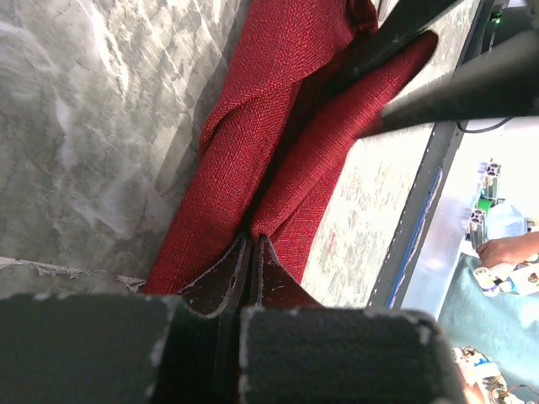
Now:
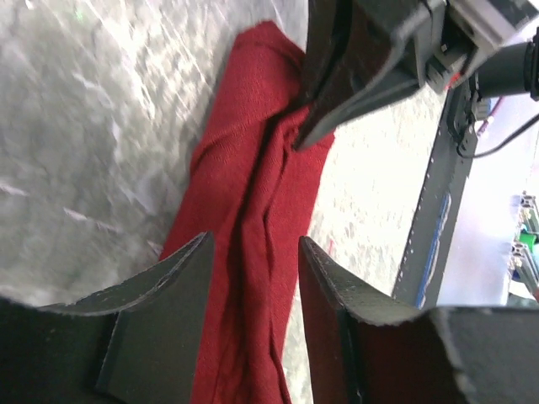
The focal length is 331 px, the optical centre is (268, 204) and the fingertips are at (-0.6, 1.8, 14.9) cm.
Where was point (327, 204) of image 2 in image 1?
[335, 194]
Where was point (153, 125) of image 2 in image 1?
[126, 102]
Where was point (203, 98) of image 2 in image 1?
[203, 59]
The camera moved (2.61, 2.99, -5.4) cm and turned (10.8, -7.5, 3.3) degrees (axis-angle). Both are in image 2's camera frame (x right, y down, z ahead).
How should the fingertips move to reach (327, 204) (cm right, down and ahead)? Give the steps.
Same point in image 1: (335, 194)
Lens distortion: small
Corrected for the turn = (335, 194) rotated by (-10.8, 7.5, -3.3) degrees = (384, 252)
Disparity in x = 384 - 327 = 57 px
Pixels from centre = 384 - 268 = 116 px
Depth = (focal length * move right - pixels from centre * move ahead) / disparity = (331 * 2.61 - 116 * (-5.4)) / 57 = (863.91 - (-626.4)) / 57 = 1490.31 / 57 = 26.1 cm
Right of the camera = (x - centre x) * depth / focal length = (327 - 268) * 26.1 / 331 = 4.7 cm
Down from the camera = (y - centre y) * depth / focal length = (204 - 204) * 26.1 / 331 = 0.0 cm
From the fingertips = (right, down, depth) - fingertips = (4.7, 0.0, 26.1) - (-0.6, 1.8, 14.9) = (5.3, -1.8, 11.2) cm
Would the fingertips close on that exact spot? no
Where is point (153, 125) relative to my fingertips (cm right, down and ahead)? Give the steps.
Same point in image 1: (126, 102)
Lens distortion: small
Corrected for the turn = (126, 102) rotated by (-10.8, 7.5, -3.3) degrees = (176, 177)
Disparity in y = 177 - 125 = 52 px
Pixels from centre = 177 - 204 = -27 px
Depth = (focal length * move down - pixels from centre * move ahead) / disparity = (331 * 2.99 - (-27) * (-5.4)) / 52 = (989.69 - 145.8) / 52 = 843.89 / 52 = 16.2 cm
Right of the camera = (x - centre x) * depth / focal length = (153 - 268) * 16.2 / 331 = -5.6 cm
Down from the camera = (y - centre y) * depth / focal length = (125 - 204) * 16.2 / 331 = -3.9 cm
From the fingertips = (right, down, depth) - fingertips = (-5.6, -3.9, 16.2) - (-0.6, 1.8, 14.9) = (-5.0, -5.7, 1.3) cm
Would the fingertips close on that exact spot? no
